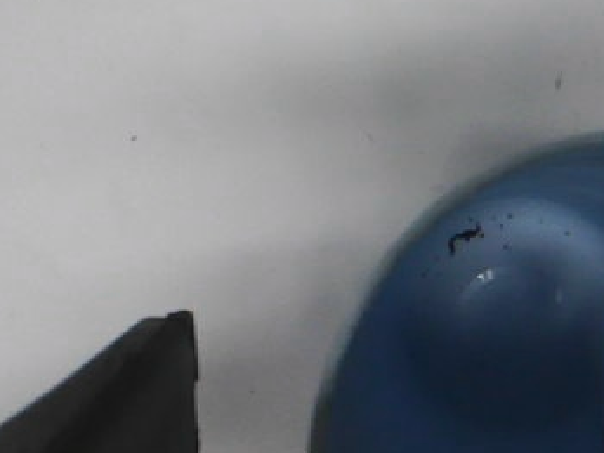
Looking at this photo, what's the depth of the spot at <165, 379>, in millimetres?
113 mm.
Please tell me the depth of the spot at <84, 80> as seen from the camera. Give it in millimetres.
Estimated at 178 mm.
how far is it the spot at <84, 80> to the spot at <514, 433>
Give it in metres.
It's about 0.113 m.
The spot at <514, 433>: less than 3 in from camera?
nope
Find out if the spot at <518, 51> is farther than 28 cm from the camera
nope
